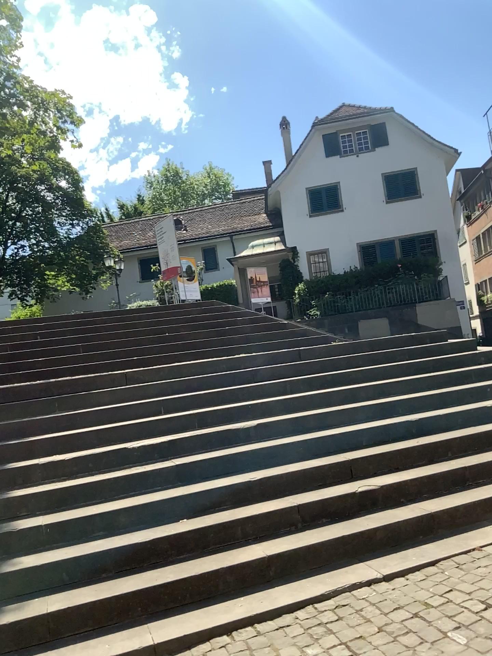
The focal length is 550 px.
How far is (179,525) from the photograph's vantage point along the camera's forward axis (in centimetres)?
351

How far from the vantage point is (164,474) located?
4.08 metres

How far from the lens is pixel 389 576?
119 inches

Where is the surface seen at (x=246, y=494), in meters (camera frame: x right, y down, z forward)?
(-0.01, 1.19, 3.86)

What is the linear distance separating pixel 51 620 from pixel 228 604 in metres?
0.91

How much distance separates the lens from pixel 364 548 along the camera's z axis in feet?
11.0

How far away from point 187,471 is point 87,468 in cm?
76

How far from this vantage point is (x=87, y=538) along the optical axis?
3396 millimetres

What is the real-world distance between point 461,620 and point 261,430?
248 centimetres

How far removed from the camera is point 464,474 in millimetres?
4219

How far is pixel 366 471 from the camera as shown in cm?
417

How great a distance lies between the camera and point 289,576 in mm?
3141

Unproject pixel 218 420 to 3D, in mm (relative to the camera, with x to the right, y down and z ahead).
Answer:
(-265, 854, 4957)

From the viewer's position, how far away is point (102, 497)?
12.4 ft

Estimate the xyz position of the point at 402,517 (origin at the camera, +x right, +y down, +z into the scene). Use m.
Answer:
(1.04, 1.28, 3.66)
